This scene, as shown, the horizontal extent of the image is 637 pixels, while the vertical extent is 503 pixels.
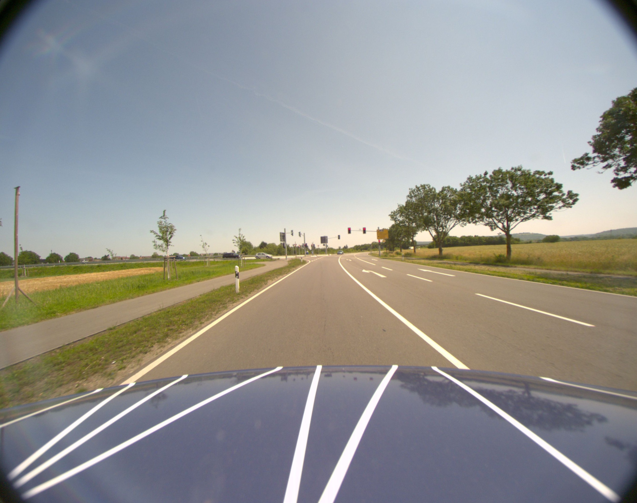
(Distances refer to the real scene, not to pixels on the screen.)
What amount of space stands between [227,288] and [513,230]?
26.4 m

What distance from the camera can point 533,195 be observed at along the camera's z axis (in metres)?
19.6

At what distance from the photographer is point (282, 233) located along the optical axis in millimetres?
42668

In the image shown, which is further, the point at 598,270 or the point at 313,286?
the point at 598,270

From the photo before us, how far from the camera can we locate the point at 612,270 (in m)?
13.8

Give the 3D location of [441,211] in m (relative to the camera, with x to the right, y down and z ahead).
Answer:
(17.83, -6.16, 32.62)

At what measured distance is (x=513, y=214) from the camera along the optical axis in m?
21.6

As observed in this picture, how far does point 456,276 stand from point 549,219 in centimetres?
1414

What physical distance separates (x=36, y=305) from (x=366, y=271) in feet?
53.3

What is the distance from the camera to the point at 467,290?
332 inches

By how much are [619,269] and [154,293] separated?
2632cm

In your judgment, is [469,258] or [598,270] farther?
[469,258]

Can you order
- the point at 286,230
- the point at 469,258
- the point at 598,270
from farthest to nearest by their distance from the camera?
the point at 286,230, the point at 469,258, the point at 598,270

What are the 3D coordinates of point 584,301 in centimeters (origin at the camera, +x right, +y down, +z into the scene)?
(775, 139, 654)

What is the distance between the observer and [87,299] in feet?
31.0

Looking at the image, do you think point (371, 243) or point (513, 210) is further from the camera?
point (371, 243)

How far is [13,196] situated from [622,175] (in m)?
25.9

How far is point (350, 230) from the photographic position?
4714 centimetres

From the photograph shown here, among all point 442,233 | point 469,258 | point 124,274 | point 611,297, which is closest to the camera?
point 611,297

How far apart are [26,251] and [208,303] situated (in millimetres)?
66348

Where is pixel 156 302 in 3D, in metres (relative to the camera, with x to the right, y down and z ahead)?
(-6.54, 1.96, 8.98)

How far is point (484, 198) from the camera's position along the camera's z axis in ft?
80.0

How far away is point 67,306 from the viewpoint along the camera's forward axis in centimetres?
843
